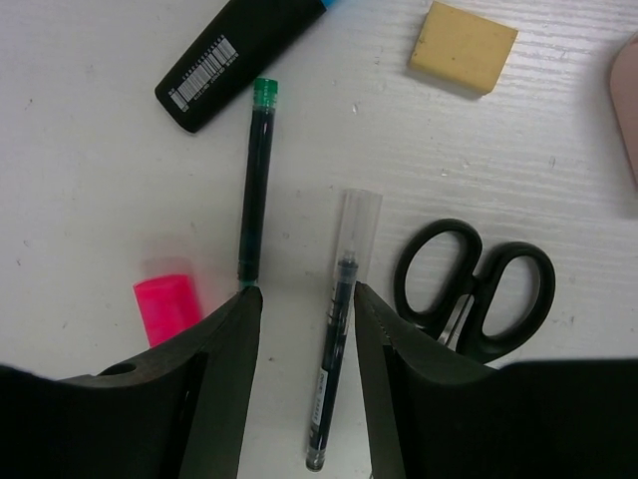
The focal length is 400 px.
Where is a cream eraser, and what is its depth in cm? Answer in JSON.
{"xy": [464, 49], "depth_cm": 13.9}
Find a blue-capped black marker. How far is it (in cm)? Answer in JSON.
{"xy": [249, 34], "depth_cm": 14.5}
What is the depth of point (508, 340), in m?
0.169
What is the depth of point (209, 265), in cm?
18.4
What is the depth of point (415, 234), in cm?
16.8
